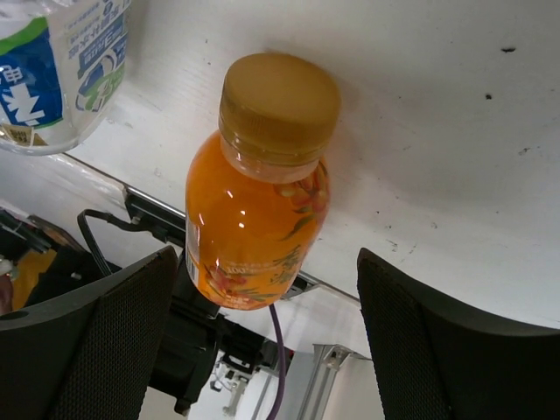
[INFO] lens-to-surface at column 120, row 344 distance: 0.098 m
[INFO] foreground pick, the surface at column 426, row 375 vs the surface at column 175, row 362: the surface at column 426, row 375
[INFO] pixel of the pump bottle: not visible
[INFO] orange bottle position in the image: column 258, row 220
